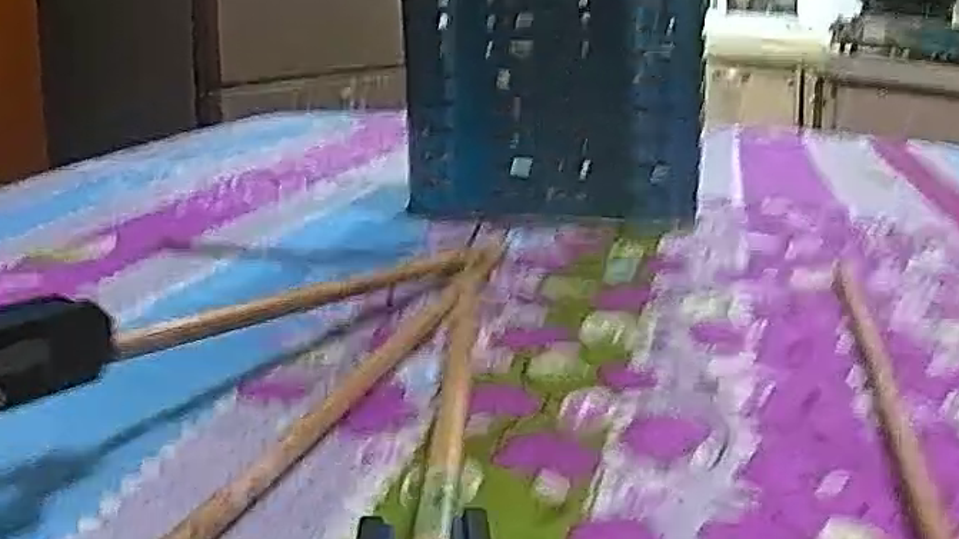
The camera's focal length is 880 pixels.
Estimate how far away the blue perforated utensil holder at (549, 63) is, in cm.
41.9
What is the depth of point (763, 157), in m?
0.62
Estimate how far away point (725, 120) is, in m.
3.06
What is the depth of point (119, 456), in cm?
20.7
